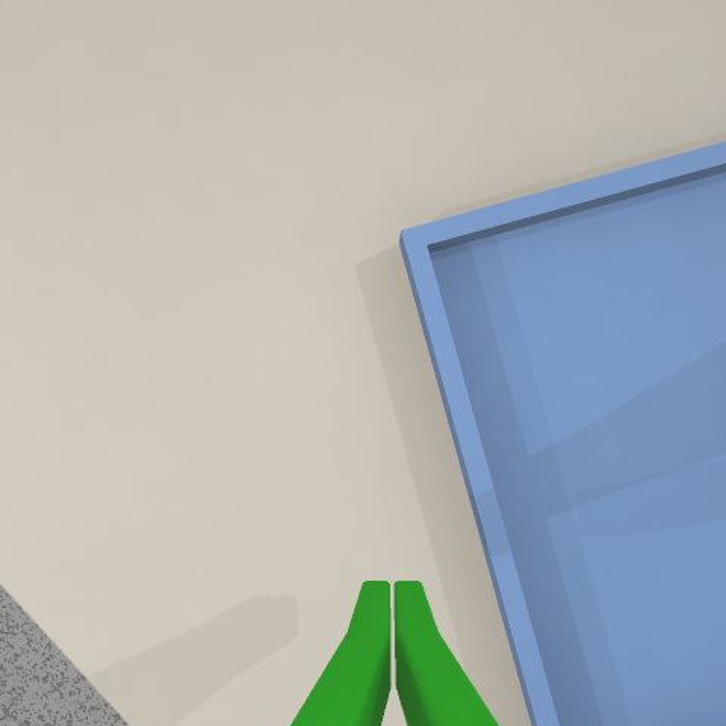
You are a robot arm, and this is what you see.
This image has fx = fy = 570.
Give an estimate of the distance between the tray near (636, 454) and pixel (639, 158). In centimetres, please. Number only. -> 9.5
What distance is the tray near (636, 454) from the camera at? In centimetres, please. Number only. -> 17.7
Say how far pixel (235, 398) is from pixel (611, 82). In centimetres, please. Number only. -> 15.8
